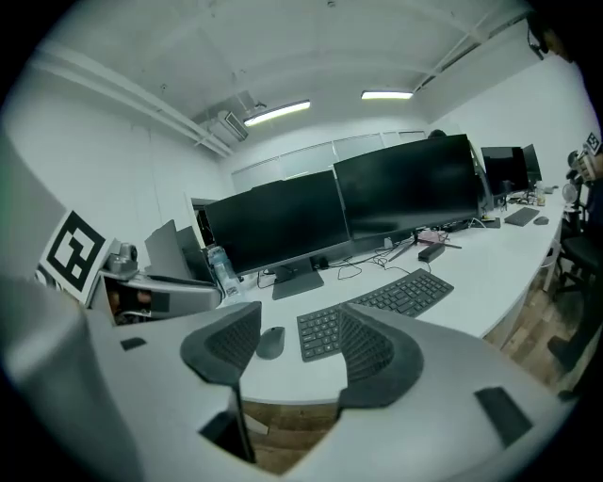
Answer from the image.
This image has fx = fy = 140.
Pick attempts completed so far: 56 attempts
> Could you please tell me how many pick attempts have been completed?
56 attempts
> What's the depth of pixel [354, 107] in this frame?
8.1 ft
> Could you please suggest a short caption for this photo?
Gripper above an office desk
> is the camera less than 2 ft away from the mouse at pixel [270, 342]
yes
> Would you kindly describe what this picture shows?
A fisheye view shows a gripper with dark ridged fingers over a white office desk with monitors, a keyboard and a mouse, while a person stands off to the right.
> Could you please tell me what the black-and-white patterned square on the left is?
It looks like a printed fiducial marker.
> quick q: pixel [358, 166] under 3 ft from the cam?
yes
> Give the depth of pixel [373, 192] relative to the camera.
1.8 ft
